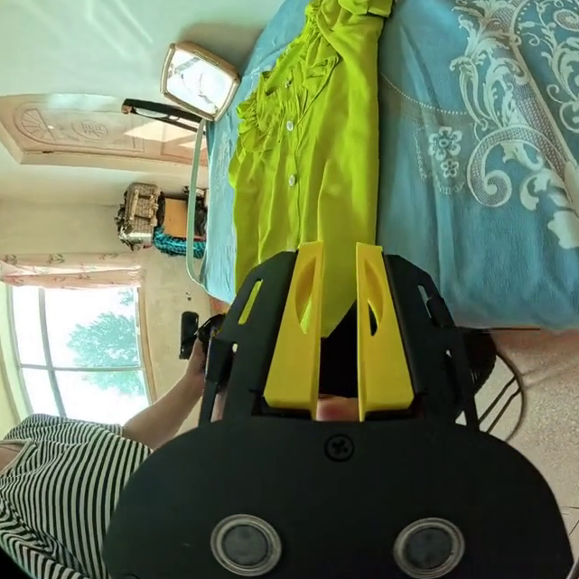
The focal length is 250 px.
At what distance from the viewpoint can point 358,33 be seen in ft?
0.67

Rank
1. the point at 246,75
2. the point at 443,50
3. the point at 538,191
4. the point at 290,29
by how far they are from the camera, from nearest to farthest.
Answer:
the point at 538,191 < the point at 443,50 < the point at 290,29 < the point at 246,75

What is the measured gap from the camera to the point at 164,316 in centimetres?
276.3

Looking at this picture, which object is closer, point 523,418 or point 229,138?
point 523,418

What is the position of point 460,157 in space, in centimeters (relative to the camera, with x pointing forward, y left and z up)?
(15.1, -13.2, 10.3)

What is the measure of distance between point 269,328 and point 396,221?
18.4 cm

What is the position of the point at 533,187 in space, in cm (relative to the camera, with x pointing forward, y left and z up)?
(10.3, -15.6, 6.2)

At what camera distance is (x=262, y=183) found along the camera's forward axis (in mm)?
501

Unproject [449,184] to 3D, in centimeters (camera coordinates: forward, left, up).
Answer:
(16.1, -12.5, 8.1)

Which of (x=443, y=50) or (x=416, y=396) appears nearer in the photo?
(x=416, y=396)

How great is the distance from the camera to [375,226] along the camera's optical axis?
23.5cm

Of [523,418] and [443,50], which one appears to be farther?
[523,418]

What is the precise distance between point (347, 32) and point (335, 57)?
0.144 ft

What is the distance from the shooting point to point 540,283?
0.11m

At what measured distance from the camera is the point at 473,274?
0.15 metres

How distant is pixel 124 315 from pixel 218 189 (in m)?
2.50

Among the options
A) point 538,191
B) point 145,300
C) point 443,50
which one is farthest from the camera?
point 145,300

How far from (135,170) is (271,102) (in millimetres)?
1786

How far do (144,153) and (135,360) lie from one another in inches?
90.70

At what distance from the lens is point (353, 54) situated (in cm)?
21.7

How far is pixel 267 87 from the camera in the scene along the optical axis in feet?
1.55

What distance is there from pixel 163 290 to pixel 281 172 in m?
2.72

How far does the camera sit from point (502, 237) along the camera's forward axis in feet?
0.42
